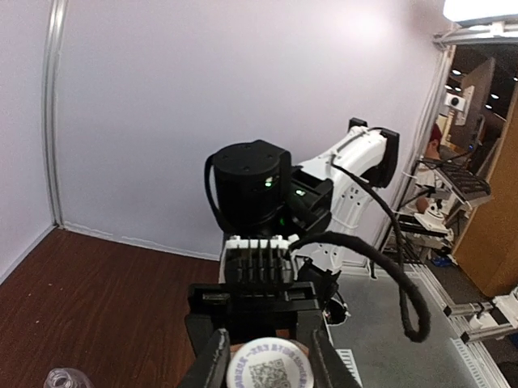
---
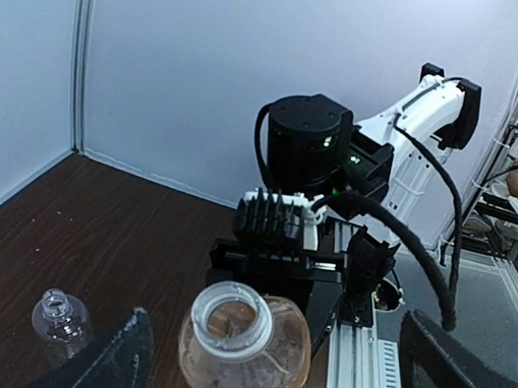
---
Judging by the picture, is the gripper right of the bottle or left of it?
Right.
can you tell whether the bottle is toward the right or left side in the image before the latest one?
Left.
